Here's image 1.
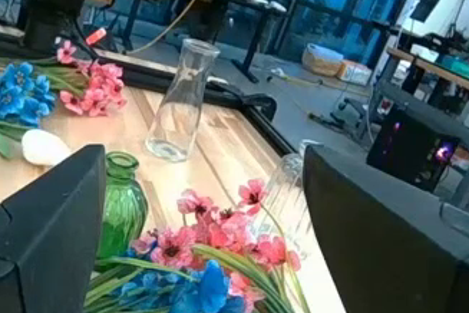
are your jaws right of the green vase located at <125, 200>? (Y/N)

Y

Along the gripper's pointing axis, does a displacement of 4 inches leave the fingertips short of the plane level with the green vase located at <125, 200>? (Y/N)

Y

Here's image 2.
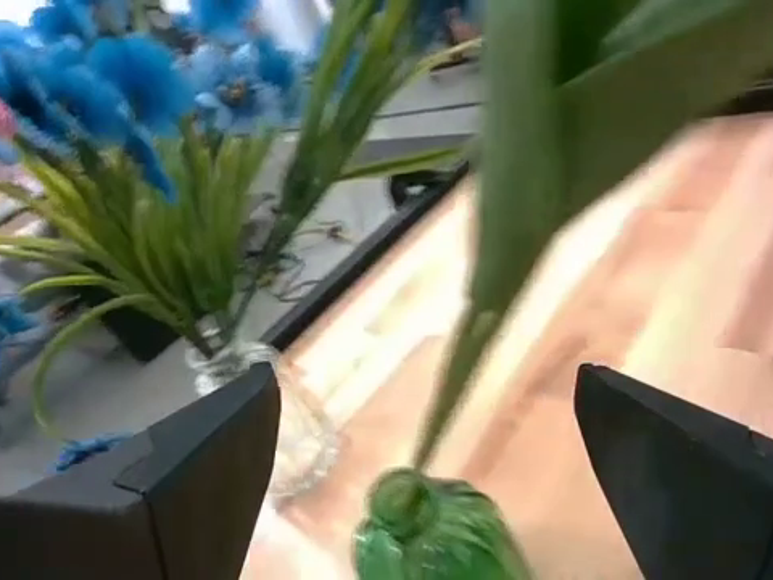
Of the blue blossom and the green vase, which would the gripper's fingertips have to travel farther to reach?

blue blossom

